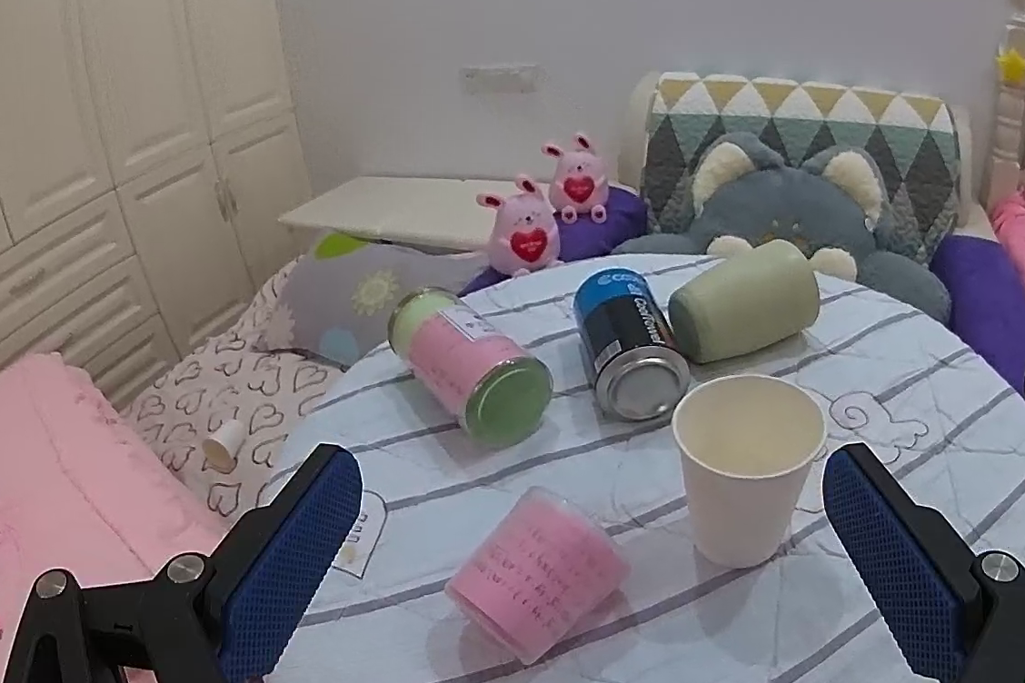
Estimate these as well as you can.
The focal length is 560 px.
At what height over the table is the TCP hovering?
roughly 16.9 centimeters

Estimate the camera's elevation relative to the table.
roughly 26.3 centimeters

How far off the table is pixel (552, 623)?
roughly 3.3 centimeters

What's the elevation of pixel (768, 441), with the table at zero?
roughly 5.3 centimeters

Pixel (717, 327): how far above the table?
roughly 3.6 centimeters

